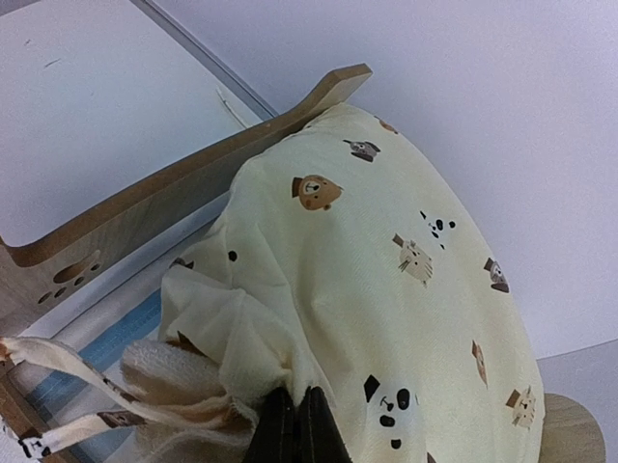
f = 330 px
Along the approach vector, what's the offset from the TCP to the cushion near [386, 242]?
=> 10.0cm
If the gripper were to line up with the cushion near [386, 242], would it shift left or right?
=> right
